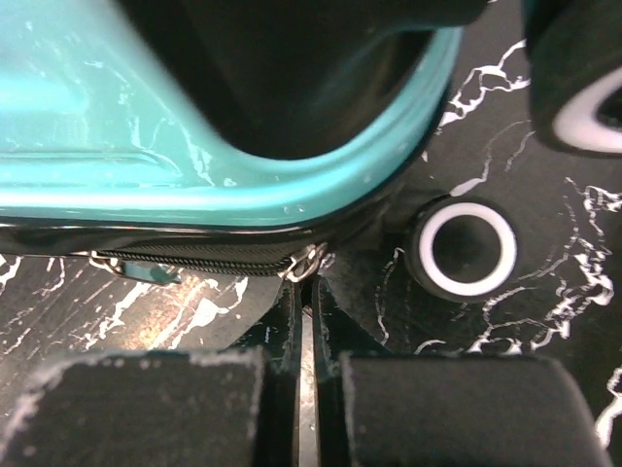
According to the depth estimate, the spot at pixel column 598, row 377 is 0.214 m from the camera.
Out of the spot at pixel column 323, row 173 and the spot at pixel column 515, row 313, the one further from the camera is the spot at pixel column 515, row 313.
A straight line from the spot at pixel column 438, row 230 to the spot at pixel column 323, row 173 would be 0.118 m long.
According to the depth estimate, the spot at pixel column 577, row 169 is 0.232 m from the camera.
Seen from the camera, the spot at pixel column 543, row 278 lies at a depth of 0.226 m.
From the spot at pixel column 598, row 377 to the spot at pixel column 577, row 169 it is 0.122 m.
